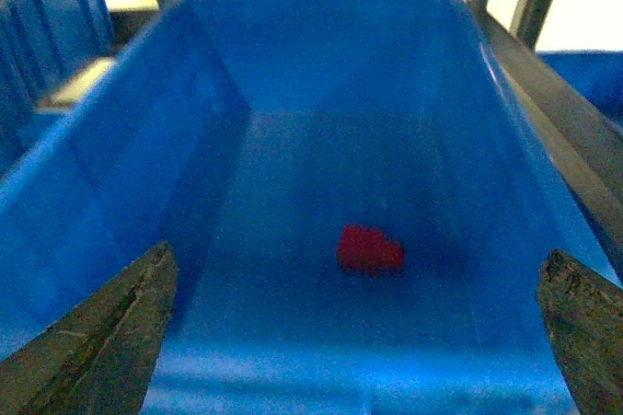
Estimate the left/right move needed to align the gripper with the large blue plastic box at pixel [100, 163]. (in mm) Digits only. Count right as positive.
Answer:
-173
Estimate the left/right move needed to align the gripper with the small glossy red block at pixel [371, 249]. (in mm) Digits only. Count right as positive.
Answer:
+41
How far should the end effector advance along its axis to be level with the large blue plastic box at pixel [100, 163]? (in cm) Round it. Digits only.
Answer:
21
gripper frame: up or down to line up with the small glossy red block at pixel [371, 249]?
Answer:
down
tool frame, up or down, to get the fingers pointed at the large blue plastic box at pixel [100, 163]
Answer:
down
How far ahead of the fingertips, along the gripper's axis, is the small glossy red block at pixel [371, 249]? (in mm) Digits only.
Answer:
230
